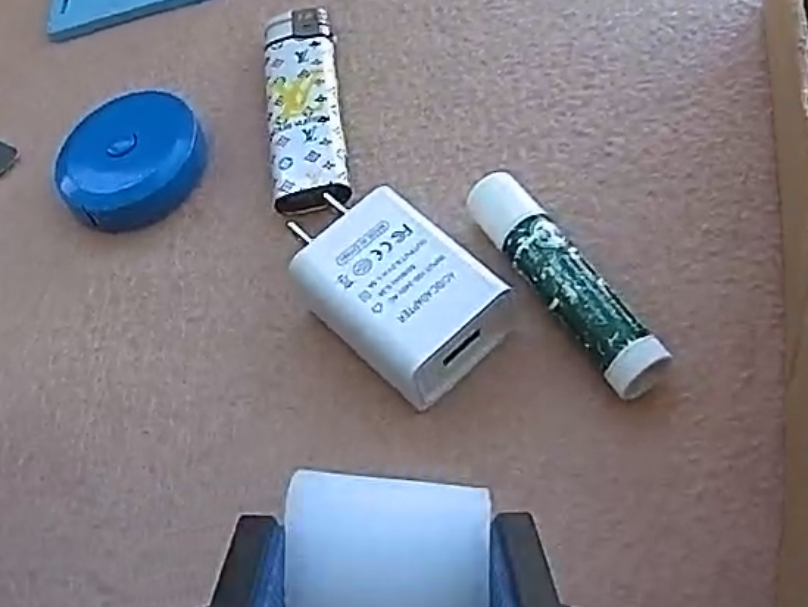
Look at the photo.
Prompt: To bring the blue round tape measure near <127, 167> to the green-and-white lip balm near <504, 206>, should the robot move it toward the left or the right side of the image?
A) right B) left
Response: A)

Prompt: With the green-and-white lip balm near <504, 206> as reference, choose right or left: where is the small white cylinder near <380, 551> in the image?
A) right B) left
Response: B)

Prompt: As seen in the frame, should the blue round tape measure near <127, 167> be carried up or down to reach the small white cylinder near <380, 551>?
A) up B) down
Response: B)

Prompt: If a person carried the small white cylinder near <380, 551> to the blue round tape measure near <127, 167>, would they be moving it farther from the camera or closer to the camera?
A) farther B) closer
Response: A)

Prompt: Is the small white cylinder near <380, 551> down or up from the green-and-white lip balm near <504, 206>, going by the image?
A) down B) up
Response: A)

